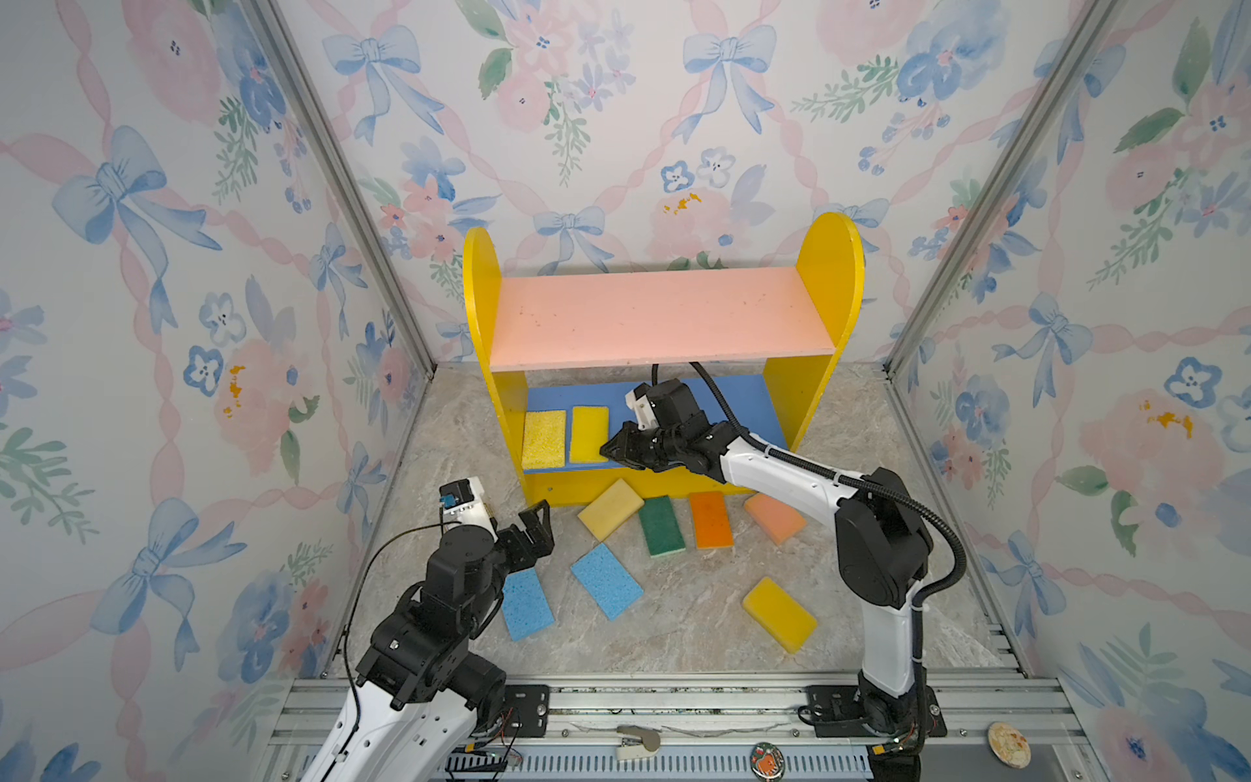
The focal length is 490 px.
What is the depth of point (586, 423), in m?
0.914
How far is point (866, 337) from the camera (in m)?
1.210
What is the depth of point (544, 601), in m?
0.853
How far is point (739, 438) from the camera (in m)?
0.667
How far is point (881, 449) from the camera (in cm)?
107.8
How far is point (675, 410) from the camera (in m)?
0.706
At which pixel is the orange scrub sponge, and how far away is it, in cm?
(711, 514), 96.2 cm
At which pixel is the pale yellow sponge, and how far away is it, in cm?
(618, 503), 96.1 cm
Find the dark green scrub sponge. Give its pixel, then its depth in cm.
(657, 519), 94.6 cm
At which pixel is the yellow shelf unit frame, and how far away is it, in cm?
(798, 383), 75.2 cm
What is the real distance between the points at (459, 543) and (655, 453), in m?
0.342
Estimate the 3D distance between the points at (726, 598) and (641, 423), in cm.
35.3
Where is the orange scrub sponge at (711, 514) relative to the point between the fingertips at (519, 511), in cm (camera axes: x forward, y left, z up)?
22.9, -32.6, -5.0
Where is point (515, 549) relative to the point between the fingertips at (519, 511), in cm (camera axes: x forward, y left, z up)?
-10.1, -1.8, -2.9
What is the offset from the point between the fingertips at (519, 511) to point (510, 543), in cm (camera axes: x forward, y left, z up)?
-10.4, -1.3, -2.1
